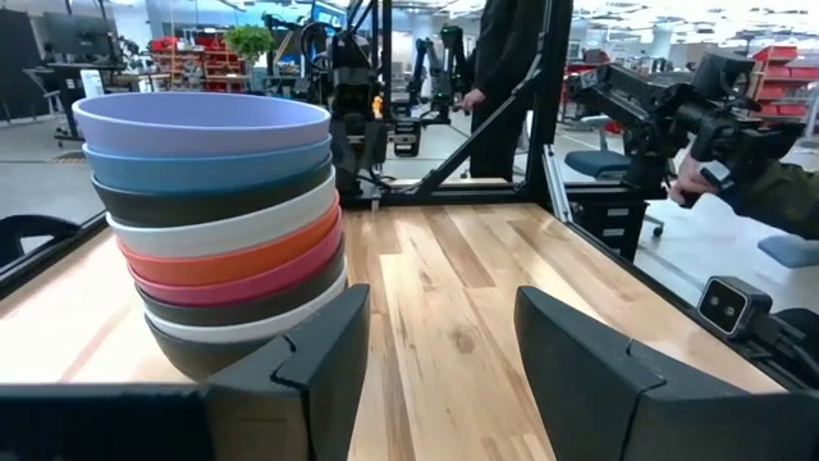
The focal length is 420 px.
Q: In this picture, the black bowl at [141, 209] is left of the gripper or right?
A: left
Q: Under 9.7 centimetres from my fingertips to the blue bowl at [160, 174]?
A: no
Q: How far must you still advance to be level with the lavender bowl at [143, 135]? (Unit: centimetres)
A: 10.9 centimetres
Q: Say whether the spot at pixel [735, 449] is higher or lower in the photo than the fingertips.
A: lower
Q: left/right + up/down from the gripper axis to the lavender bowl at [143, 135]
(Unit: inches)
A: left 5.6 inches, up 1.3 inches
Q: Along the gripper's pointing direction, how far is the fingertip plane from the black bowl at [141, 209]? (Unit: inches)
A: 4.4 inches
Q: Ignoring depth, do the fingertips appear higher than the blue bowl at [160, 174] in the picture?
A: no
